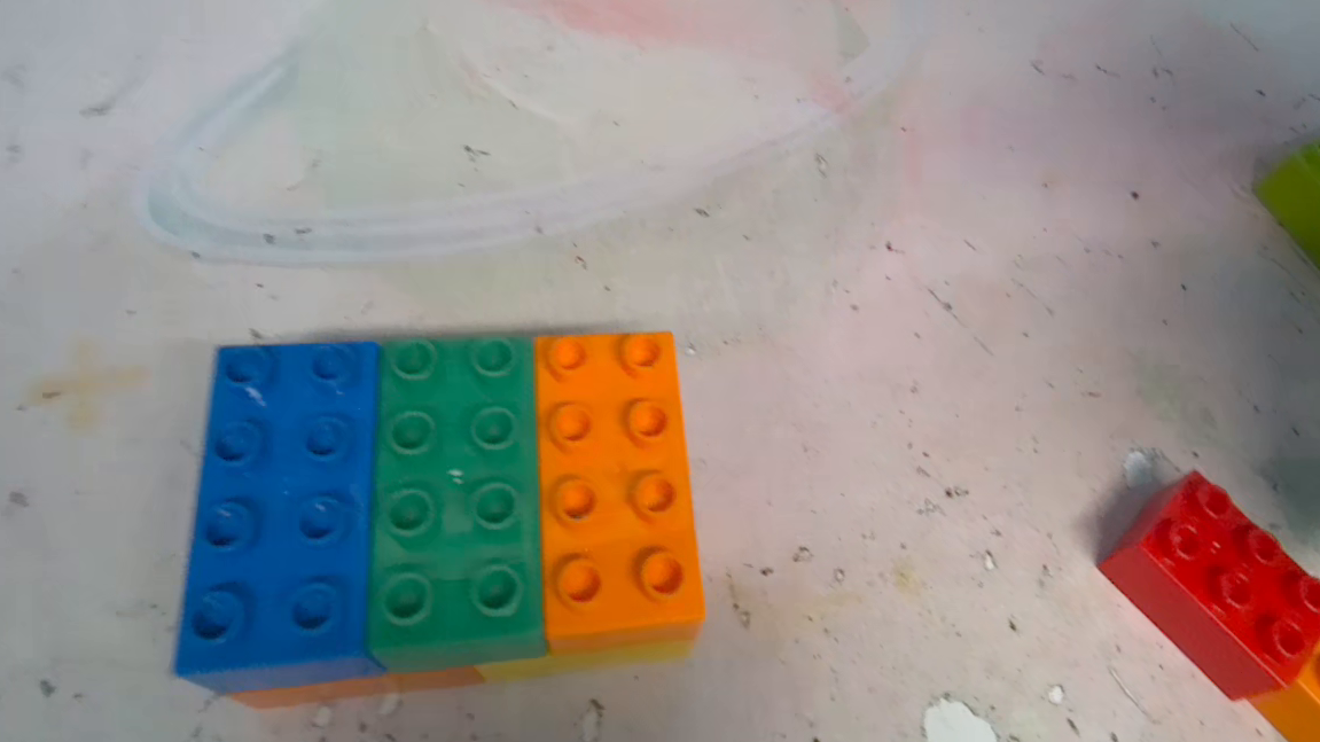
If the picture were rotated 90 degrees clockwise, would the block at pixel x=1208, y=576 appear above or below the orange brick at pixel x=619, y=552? below
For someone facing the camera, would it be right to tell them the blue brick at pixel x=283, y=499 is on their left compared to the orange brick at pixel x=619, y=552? no
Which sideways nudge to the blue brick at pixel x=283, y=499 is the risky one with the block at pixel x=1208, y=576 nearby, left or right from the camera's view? right
